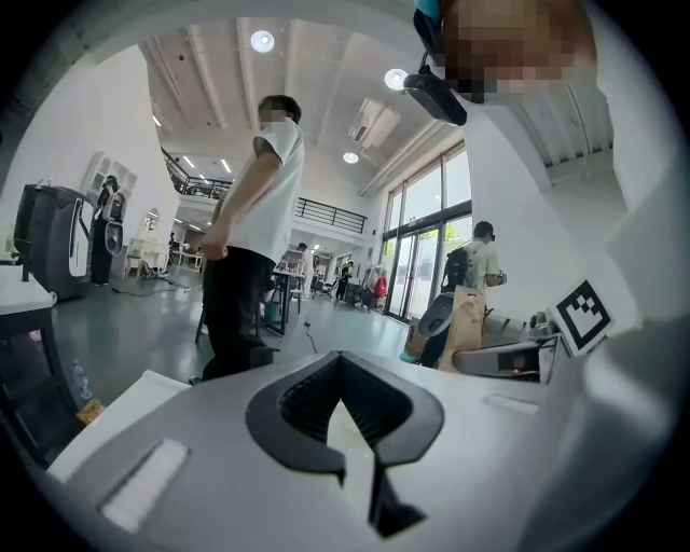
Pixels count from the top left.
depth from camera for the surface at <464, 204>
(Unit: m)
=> 2.70
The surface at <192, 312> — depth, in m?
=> 1.68
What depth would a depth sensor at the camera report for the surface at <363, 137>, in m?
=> 4.16
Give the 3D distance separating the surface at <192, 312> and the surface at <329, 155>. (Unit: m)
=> 7.19
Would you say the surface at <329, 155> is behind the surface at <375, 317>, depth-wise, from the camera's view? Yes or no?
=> Yes
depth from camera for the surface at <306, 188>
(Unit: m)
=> 6.11
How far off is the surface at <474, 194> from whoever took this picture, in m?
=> 2.26
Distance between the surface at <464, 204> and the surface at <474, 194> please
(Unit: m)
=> 0.46
